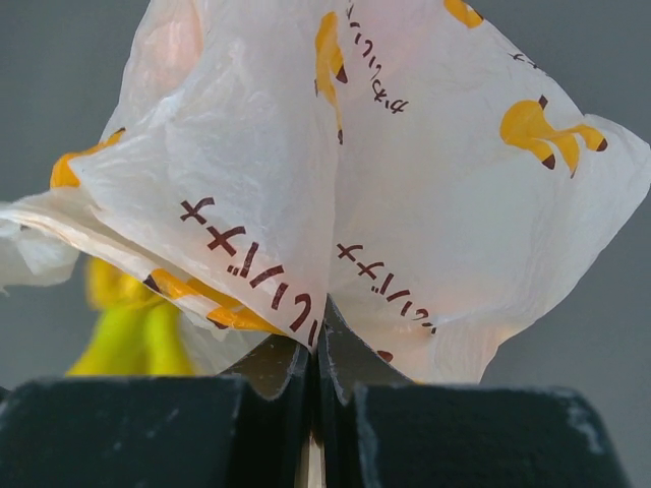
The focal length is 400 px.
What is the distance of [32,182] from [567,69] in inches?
18.38

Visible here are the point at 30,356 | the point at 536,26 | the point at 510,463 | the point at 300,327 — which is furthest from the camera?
the point at 30,356

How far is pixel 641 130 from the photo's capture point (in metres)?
0.304

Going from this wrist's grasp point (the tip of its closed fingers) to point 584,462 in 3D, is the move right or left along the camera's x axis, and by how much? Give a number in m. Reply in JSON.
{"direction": "right", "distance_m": 0.023}

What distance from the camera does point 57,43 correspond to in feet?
1.137

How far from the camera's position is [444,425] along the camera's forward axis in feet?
0.103

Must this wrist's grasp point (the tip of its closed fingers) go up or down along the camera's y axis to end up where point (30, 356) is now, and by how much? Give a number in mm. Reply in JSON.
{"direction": "down", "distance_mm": 86}

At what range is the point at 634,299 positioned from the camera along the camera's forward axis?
1.034 ft

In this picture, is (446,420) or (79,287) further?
(79,287)

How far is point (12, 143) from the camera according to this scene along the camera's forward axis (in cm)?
36.1

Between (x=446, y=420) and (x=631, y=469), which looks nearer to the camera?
(x=446, y=420)

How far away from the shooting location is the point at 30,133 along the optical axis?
1.175ft

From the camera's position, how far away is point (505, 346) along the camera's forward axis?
33.0 centimetres

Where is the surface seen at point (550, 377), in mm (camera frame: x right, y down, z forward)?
(188, 109, 329)

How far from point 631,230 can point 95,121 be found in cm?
45.9

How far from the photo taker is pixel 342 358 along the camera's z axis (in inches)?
3.41

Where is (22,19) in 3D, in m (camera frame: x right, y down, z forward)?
(-0.266, -0.201, 0.348)

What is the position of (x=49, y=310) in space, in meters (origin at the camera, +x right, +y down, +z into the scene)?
(-0.263, 0.060, 0.375)

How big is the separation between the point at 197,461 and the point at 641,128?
1.275ft

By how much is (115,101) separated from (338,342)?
347 millimetres

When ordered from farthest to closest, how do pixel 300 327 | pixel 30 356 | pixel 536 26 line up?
pixel 30 356, pixel 536 26, pixel 300 327

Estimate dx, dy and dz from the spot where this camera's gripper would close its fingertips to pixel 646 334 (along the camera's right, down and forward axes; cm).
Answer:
(26.2, 5.0, 16.8)

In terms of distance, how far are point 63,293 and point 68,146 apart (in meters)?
0.136

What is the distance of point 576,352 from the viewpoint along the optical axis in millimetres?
325

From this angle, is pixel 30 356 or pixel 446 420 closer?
pixel 446 420

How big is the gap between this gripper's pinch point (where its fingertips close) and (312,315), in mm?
35

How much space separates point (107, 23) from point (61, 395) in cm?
40.5
